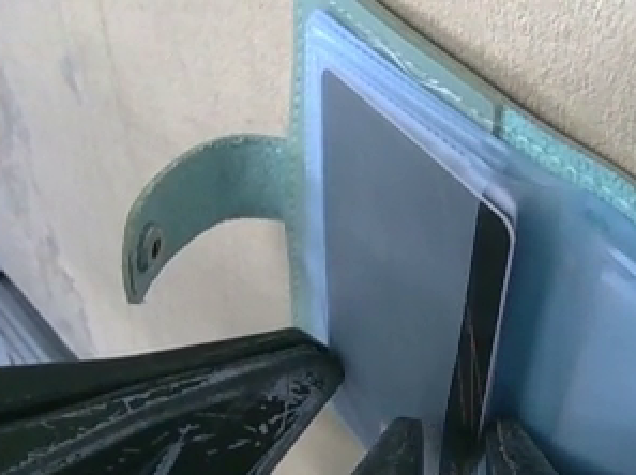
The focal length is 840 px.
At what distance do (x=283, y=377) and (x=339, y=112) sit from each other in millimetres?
58

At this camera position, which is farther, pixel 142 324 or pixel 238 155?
pixel 142 324

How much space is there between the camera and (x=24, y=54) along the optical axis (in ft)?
1.206

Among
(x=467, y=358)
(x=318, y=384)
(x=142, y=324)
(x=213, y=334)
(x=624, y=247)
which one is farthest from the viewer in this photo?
(x=142, y=324)

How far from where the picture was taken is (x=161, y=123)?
0.844 feet

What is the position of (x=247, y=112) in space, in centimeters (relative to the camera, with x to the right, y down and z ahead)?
(-1.6, -2.8, 20.5)

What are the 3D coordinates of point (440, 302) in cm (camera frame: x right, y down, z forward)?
(2.0, 1.1, 14.0)

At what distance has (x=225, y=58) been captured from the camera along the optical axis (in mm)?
206

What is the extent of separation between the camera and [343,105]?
0.153m

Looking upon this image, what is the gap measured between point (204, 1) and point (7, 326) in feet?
1.750

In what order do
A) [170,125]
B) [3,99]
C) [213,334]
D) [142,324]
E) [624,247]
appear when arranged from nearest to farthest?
1. [624,247]
2. [170,125]
3. [213,334]
4. [142,324]
5. [3,99]

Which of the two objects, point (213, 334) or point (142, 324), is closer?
point (213, 334)

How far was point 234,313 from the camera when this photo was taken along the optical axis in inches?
10.07

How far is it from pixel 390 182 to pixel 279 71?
51 mm

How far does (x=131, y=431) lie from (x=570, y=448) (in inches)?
3.35

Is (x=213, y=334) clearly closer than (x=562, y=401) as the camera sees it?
No

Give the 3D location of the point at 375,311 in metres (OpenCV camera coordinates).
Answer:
(0.011, 0.014, 0.163)

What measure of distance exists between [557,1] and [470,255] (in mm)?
39

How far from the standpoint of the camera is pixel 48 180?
0.411m

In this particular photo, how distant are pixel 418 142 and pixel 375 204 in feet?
0.067

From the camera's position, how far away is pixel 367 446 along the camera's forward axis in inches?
7.56

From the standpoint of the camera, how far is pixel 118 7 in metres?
0.256

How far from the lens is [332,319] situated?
18.4 centimetres
